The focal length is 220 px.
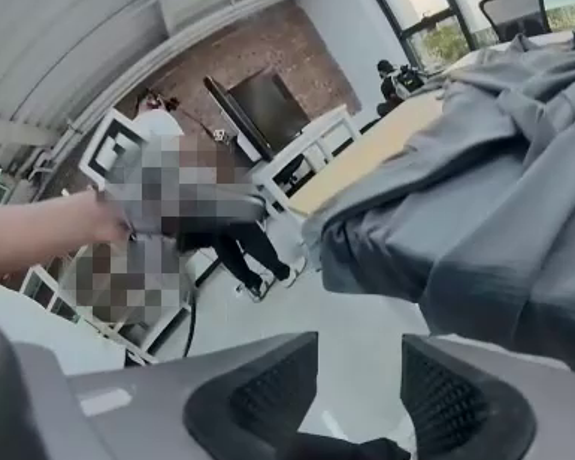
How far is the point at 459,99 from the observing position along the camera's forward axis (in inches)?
10.32

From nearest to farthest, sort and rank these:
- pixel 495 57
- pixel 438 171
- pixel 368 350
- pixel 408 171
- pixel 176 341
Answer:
pixel 438 171
pixel 408 171
pixel 495 57
pixel 368 350
pixel 176 341

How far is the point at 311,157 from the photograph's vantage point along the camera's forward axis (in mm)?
3125

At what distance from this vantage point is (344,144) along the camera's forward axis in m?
3.424

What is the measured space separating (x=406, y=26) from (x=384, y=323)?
3283 millimetres

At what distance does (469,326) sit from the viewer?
122mm

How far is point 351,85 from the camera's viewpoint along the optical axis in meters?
3.212

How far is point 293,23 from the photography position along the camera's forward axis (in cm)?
274.4

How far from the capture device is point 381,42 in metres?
2.157

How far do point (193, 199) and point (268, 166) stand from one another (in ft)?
3.752

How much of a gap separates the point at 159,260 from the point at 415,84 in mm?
2561

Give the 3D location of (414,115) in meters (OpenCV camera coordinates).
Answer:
(0.267, -0.261, 0.409)

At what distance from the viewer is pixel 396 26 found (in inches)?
78.81

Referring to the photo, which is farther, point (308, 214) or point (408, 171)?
point (308, 214)

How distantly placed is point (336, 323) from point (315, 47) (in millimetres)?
3772

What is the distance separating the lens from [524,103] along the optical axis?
0.119m

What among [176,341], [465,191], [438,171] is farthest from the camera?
[176,341]

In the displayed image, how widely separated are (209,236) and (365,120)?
3.879 m

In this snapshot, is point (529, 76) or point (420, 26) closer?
point (529, 76)

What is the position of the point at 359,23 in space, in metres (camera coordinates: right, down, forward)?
(0.710, -2.687, 2.184)

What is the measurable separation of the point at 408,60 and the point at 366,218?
330.9cm

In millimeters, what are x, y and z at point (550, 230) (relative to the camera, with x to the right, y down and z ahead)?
(146, 1, 71)

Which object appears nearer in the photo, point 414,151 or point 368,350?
point 414,151
